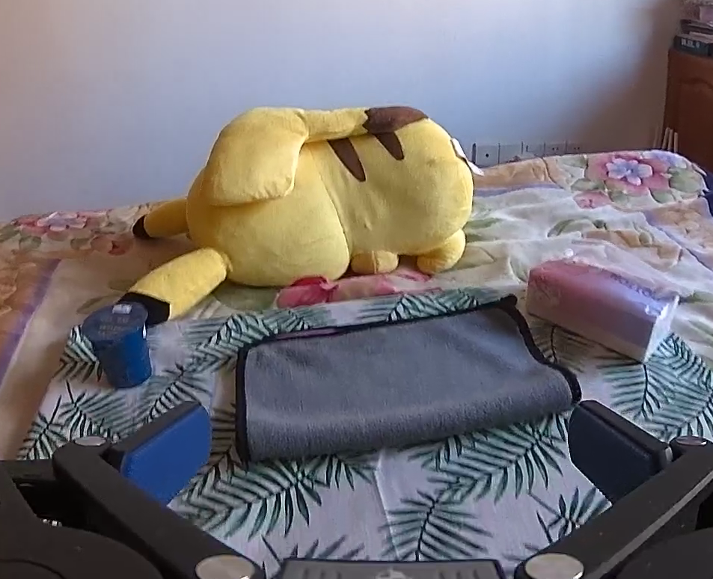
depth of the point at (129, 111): 159.4 cm
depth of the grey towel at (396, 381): 51.0 cm
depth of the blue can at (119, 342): 49.4 cm
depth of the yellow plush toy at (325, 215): 70.7 cm
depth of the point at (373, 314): 63.0 cm
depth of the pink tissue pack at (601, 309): 53.8 cm
